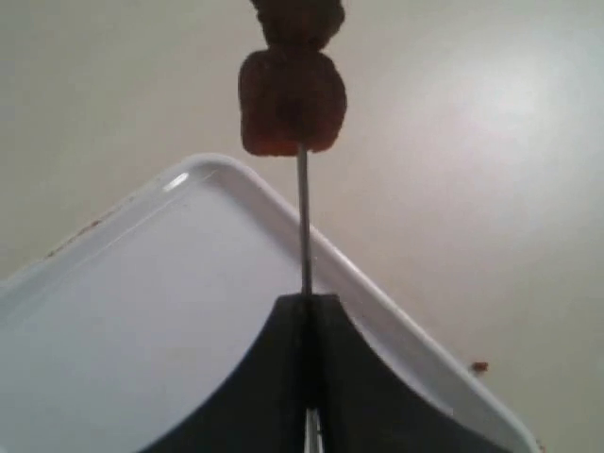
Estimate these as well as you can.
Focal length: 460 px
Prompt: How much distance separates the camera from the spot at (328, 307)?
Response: 106 millimetres.

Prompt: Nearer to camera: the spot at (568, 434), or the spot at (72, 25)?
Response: The spot at (568, 434).

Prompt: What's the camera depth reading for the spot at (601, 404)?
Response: 277 millimetres.

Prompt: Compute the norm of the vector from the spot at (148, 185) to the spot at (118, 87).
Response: 76 millimetres.

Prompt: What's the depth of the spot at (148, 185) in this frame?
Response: 261 millimetres.

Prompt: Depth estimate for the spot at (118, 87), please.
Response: 293 millimetres.

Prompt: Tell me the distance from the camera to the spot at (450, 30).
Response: 408 millimetres.

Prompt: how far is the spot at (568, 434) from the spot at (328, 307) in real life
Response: 238 millimetres.

